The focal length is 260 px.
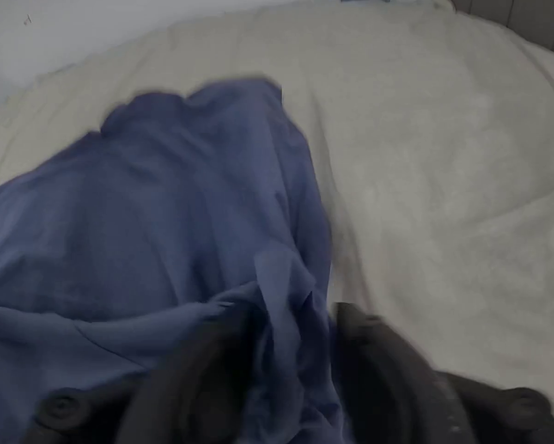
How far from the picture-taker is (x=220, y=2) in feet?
2.061

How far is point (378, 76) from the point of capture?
0.251 m

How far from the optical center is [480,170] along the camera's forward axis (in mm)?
168

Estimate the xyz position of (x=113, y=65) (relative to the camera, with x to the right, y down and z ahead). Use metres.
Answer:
(-0.372, -0.327, 0.438)

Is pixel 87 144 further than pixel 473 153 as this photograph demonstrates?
Yes

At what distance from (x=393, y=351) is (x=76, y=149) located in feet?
1.015

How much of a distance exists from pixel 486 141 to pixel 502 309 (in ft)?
0.501

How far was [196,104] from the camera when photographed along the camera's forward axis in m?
0.196

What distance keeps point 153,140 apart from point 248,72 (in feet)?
0.542

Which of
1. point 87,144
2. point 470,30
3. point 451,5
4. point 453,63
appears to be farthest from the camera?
point 451,5

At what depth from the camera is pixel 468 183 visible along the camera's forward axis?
0.164 metres

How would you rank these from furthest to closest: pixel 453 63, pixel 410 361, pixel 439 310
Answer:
pixel 453 63 → pixel 439 310 → pixel 410 361

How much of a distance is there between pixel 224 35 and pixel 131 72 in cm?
18.9

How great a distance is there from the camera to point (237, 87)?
0.609ft

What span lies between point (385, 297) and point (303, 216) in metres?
0.066

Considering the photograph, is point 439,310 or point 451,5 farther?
point 451,5

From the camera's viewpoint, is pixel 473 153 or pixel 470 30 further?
pixel 470 30

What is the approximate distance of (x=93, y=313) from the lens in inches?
5.62

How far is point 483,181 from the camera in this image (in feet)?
0.533

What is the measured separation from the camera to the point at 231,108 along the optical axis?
17.8 centimetres

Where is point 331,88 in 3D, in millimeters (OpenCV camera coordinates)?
(56, -139, 245)

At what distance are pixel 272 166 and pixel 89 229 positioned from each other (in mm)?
152

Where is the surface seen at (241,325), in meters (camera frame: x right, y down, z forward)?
(-0.014, 0.039, 0.095)
